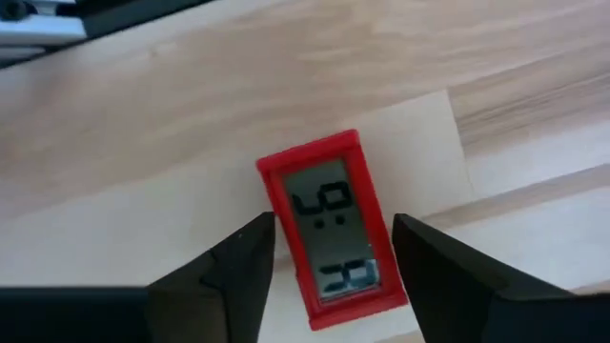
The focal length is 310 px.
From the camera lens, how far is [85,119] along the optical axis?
116 mm

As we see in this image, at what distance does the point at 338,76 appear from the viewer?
0.112 m

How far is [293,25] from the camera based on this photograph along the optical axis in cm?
11.1

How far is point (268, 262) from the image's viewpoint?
9.3cm

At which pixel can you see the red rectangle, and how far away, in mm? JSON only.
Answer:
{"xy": [333, 224], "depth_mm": 99}

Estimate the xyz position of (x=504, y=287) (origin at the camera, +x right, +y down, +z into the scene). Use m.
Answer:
(0.038, 0.022, 0.059)

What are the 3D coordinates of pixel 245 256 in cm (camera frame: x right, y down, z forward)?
(-1.4, 2.0, 7.3)

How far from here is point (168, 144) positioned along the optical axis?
11.6 cm

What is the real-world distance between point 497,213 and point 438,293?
2.27 inches

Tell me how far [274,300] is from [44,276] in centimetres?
9.2

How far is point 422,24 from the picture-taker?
110 mm

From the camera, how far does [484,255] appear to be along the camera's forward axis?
73 mm

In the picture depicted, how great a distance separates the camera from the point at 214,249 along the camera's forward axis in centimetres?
7.7

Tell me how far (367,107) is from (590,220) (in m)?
0.094

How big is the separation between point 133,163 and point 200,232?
0.036 meters

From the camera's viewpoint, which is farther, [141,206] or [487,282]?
[141,206]

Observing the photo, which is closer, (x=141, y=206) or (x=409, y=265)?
(x=409, y=265)
